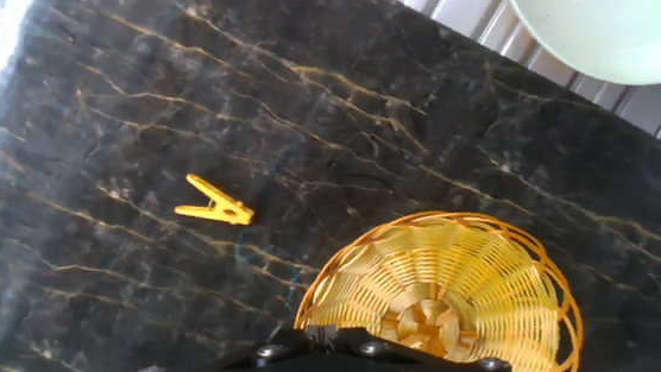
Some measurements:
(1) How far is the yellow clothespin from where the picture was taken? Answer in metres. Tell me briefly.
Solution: Somewhere near 0.400 m.
